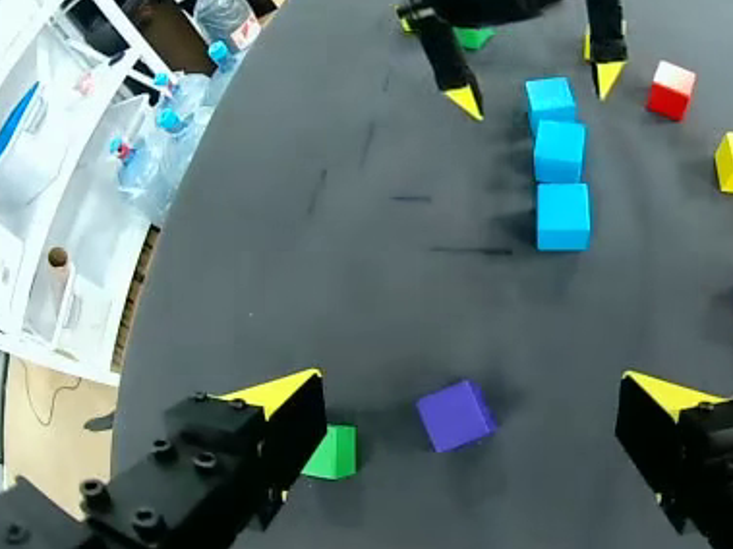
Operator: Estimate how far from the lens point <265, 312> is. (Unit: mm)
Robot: 296 mm
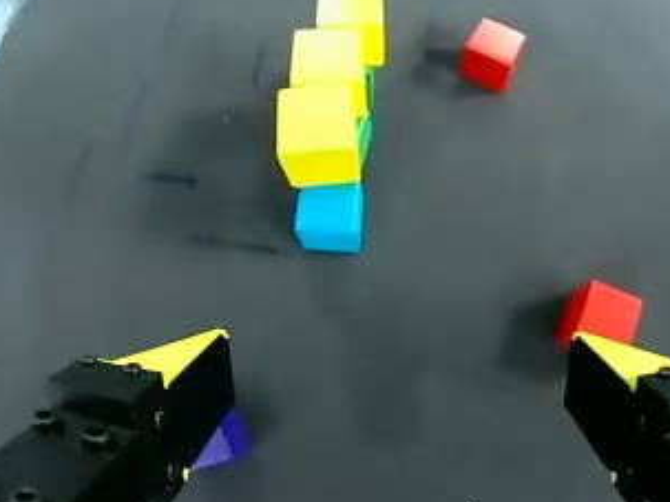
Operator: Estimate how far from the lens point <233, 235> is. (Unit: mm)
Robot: 259 mm
